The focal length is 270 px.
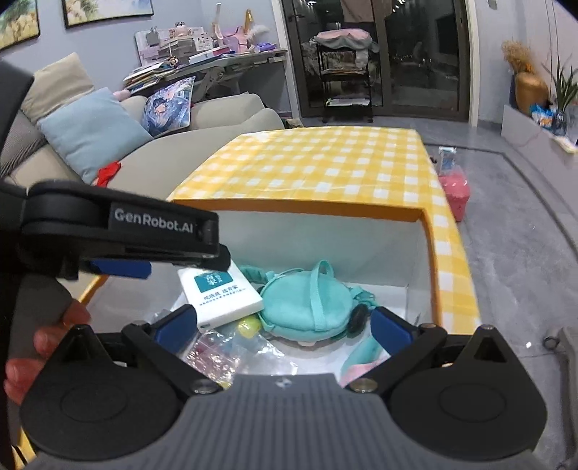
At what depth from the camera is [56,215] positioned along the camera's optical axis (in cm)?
6.6

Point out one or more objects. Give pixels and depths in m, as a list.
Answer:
- light blue cushion (92, 132): 0.859 m
- pink container (454, 191): 0.874 m

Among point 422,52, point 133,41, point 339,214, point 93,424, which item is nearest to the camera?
point 93,424

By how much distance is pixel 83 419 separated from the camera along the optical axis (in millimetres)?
37

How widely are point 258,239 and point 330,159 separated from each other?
37.0 cm

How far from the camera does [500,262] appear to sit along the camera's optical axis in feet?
2.460

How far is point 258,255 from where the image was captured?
330mm

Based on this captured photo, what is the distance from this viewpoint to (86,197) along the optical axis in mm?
74

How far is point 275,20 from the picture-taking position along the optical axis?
5.835 ft

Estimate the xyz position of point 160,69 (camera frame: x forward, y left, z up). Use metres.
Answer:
(1.229, 0.728, 1.027)

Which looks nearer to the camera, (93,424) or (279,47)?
(93,424)

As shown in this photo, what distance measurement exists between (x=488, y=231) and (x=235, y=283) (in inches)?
42.48

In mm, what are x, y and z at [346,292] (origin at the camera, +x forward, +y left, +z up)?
(274, -65, -50)

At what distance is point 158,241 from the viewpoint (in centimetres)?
9.3

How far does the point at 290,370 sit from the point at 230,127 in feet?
3.365

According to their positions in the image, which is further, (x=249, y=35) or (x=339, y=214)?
(x=249, y=35)

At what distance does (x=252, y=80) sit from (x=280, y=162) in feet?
6.719

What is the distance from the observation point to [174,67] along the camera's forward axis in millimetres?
1361
